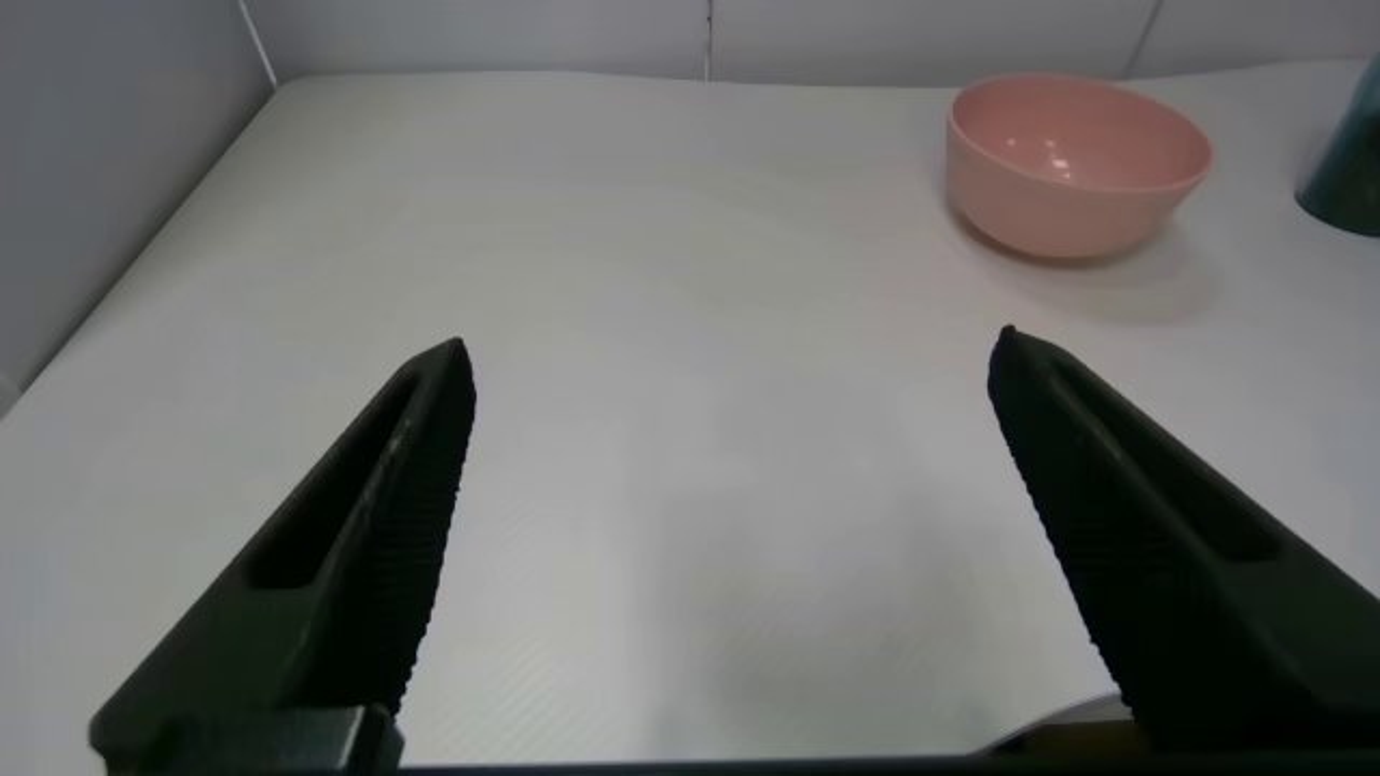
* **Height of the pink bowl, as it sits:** 7.0 centimeters
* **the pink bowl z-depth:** 46.3 centimeters
